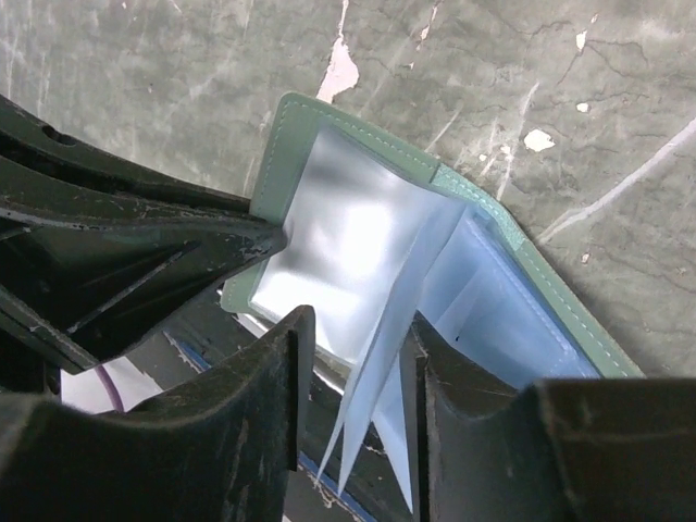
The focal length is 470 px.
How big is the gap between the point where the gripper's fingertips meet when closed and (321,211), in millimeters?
48

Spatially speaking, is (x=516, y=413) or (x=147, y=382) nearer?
(x=516, y=413)

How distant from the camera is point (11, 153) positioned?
134 millimetres

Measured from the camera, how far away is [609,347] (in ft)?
0.453

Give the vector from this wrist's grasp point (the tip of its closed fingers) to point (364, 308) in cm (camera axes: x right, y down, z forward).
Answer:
(0.4, 0.1, 3.9)

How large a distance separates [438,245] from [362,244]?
0.030 m

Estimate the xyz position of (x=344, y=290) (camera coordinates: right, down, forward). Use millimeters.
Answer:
(-1, 12, 187)

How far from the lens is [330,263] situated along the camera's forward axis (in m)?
0.185

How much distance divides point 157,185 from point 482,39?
114 millimetres

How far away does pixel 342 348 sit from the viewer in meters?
0.204

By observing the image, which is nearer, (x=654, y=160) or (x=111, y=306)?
(x=654, y=160)

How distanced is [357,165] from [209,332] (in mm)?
171

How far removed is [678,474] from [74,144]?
17.0 cm

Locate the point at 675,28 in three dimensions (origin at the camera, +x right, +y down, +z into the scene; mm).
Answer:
(81, -57, 110)

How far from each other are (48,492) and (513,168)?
0.141 metres

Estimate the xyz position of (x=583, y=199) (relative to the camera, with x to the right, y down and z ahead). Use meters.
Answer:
(0.069, -0.018, 0.135)

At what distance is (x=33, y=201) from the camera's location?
0.406ft

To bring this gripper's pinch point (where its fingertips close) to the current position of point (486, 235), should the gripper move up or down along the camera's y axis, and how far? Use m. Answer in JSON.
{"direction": "up", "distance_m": 0.026}

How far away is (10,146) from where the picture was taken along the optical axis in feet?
0.437

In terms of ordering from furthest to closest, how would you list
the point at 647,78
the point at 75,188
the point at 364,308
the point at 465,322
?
1. the point at 364,308
2. the point at 465,322
3. the point at 75,188
4. the point at 647,78

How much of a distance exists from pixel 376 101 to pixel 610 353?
0.115 m

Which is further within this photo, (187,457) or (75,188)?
(75,188)

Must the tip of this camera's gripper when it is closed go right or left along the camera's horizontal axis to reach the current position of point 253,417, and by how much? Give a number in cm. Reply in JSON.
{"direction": "left", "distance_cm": 1.8}

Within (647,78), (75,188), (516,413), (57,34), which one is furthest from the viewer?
(57,34)

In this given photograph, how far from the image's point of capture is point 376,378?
0.205m

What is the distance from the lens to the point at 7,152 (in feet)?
0.438

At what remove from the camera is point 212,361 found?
0.296 m
